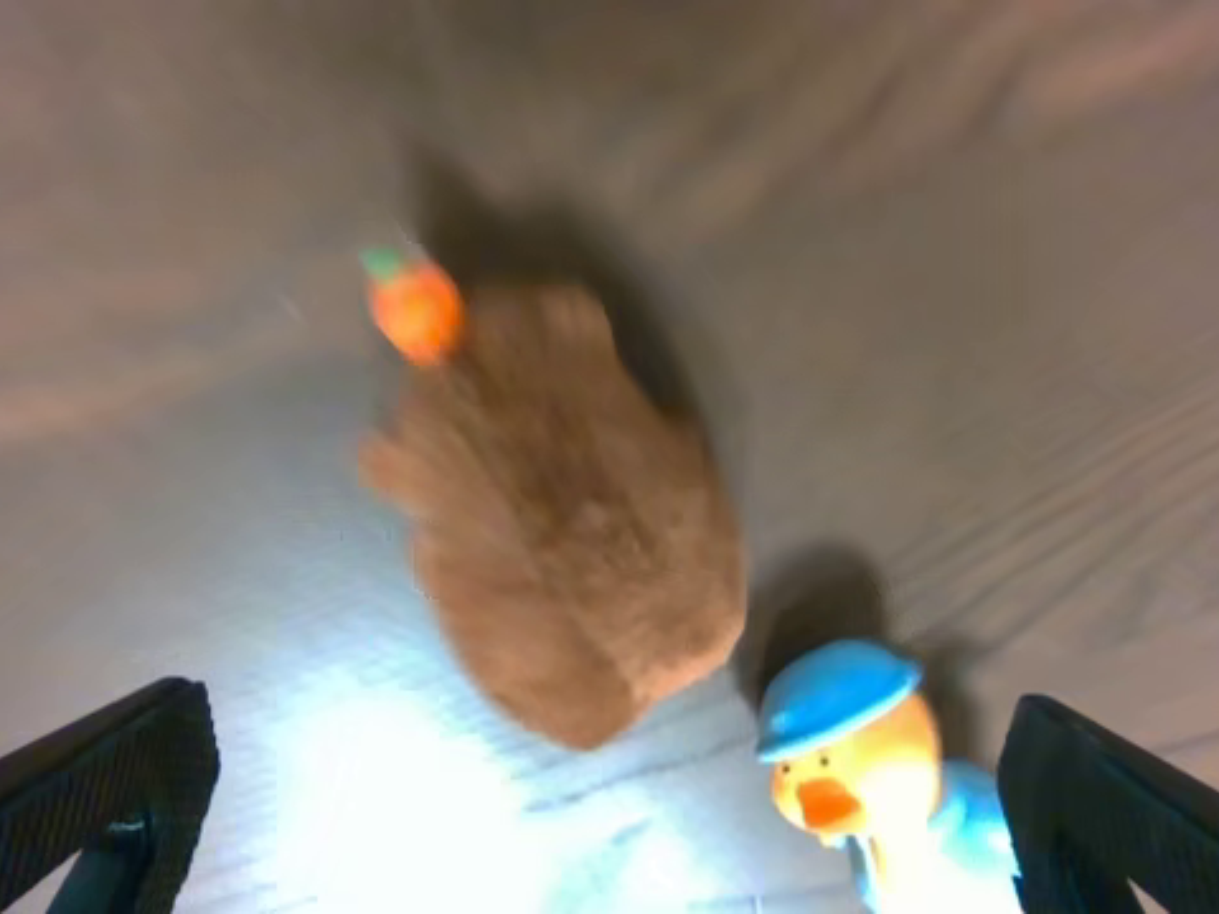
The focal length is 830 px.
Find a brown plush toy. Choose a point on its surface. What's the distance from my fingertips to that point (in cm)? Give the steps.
Where the fingertips would meet: at (592, 756), depth ≈ 9.5 cm
Brown plush toy: at (554, 483), depth ≈ 17.5 cm
Forward = object depth − fingertip depth = 17.5 − 9.5 = 8.0 cm
Right of the fingertips ≈ -0.8 cm
Down from the fingertips ≈ -2.8 cm
Total distance = √(forward² + right² + down²) = √(8.0² + (-0.8)² + (-2.8)²) = 8.5 cm
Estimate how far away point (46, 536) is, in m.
0.24
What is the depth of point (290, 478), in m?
0.24
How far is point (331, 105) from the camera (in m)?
0.23
